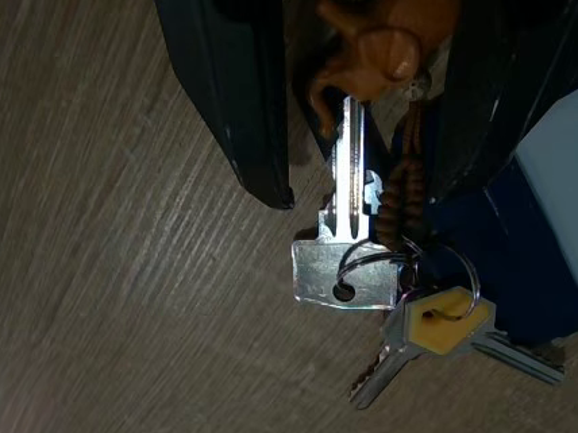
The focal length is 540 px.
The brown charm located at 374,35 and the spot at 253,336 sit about 82 millimeters from each other.
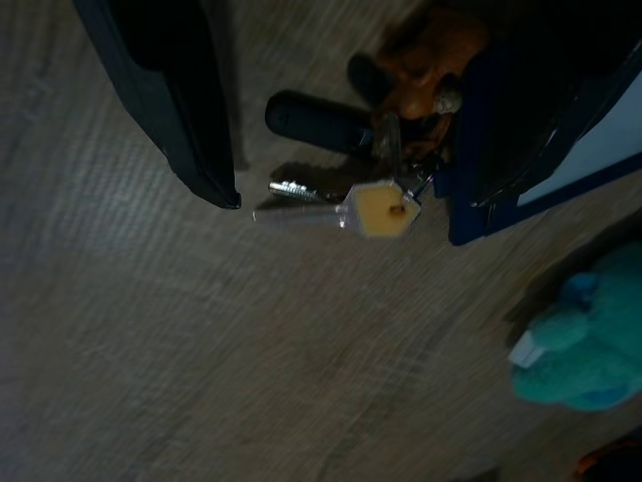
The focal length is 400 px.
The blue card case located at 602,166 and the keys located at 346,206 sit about 100 millimeters from each other.
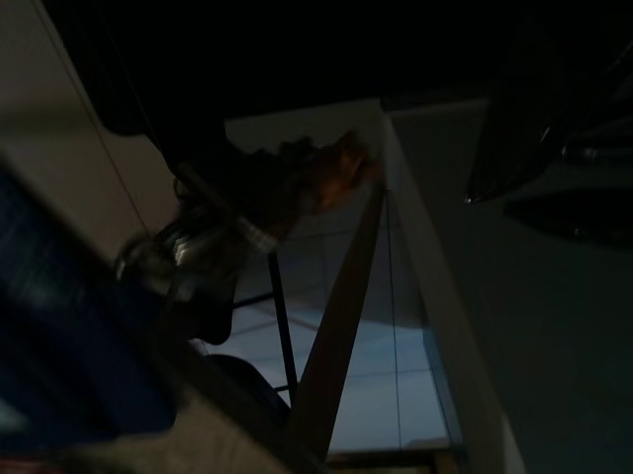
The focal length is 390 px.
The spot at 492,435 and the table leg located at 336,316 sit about 274 millimeters from each other.
